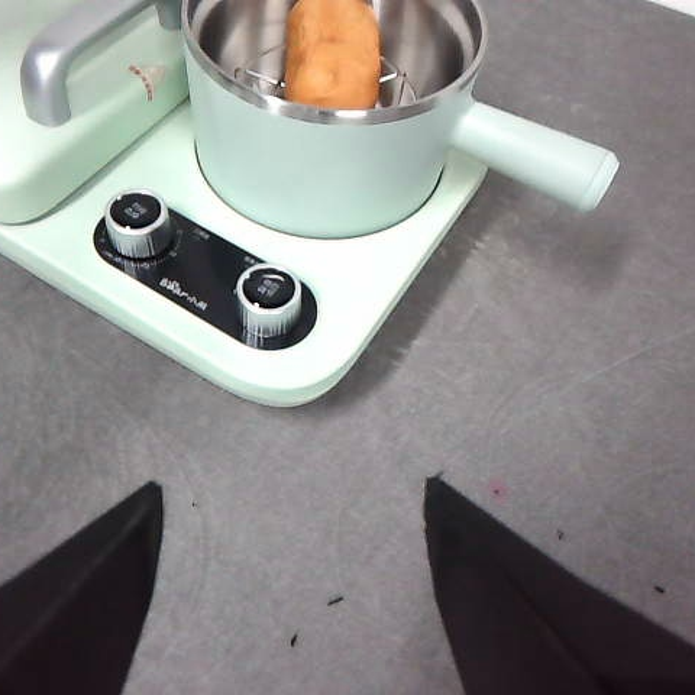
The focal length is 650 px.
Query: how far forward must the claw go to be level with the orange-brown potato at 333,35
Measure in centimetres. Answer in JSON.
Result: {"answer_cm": 26.6}
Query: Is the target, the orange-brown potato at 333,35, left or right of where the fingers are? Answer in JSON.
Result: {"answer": "right"}
